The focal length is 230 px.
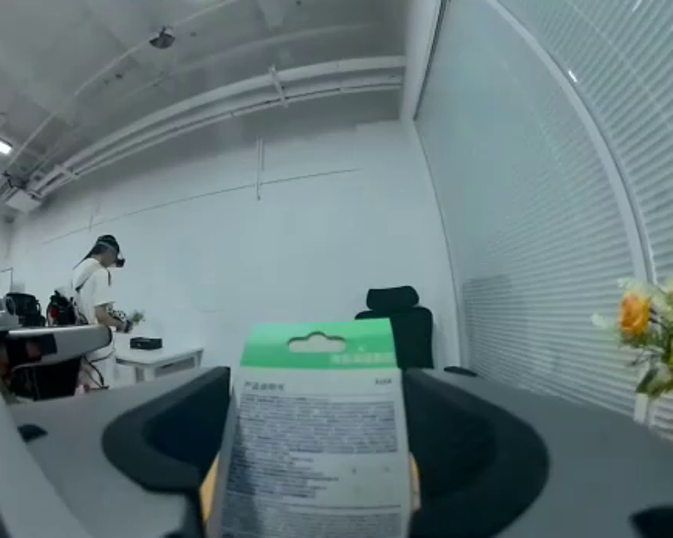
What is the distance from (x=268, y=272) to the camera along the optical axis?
1724 millimetres

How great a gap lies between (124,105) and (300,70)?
6.714 feet

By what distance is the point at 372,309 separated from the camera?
60.04 inches

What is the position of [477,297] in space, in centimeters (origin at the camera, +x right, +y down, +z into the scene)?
(71.0, 14.8, 109.8)

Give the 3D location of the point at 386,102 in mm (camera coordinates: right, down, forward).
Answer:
(494, -1557, 1901)

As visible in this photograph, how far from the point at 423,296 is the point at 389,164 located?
1066 millimetres

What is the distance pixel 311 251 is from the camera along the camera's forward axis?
5.655 ft

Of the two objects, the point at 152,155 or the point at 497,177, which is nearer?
the point at 497,177

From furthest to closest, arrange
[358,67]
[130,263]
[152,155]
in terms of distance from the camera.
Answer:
[152,155] > [130,263] > [358,67]

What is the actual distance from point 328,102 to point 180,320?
2432 millimetres

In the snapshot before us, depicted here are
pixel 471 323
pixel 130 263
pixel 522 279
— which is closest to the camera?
pixel 522 279

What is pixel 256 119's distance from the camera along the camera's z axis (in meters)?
1.993

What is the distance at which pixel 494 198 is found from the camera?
85.7cm

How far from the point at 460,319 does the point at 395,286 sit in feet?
1.608

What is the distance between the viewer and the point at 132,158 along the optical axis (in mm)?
2112

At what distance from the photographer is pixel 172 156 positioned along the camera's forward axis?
2.027 meters

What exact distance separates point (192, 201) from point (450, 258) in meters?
2.184

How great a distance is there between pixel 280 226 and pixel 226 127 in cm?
134.2

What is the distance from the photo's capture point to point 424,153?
4.858 feet

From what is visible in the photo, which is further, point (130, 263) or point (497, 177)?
point (130, 263)

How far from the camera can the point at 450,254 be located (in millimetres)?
1360

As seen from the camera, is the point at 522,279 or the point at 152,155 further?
the point at 152,155

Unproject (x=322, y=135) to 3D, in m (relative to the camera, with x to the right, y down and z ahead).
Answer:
(-0.109, -1.191, 1.892)
